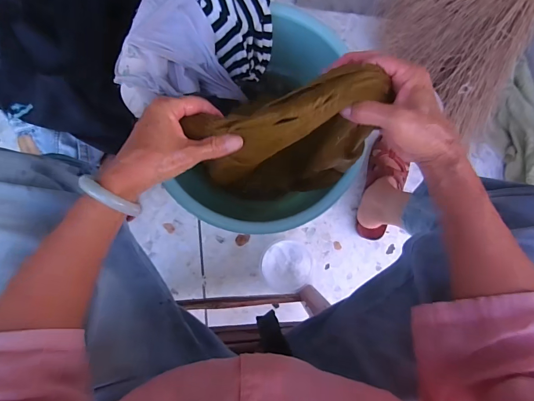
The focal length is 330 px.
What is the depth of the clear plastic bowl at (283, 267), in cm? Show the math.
Endpoints: (286, 240), (286, 293)
True size ≈ 12.0 cm
Apparent size = 293 − 240 = 53 px
Depth = focal length × true size / apparent size = 330 × 12.0 / 53 = 74.7 cm
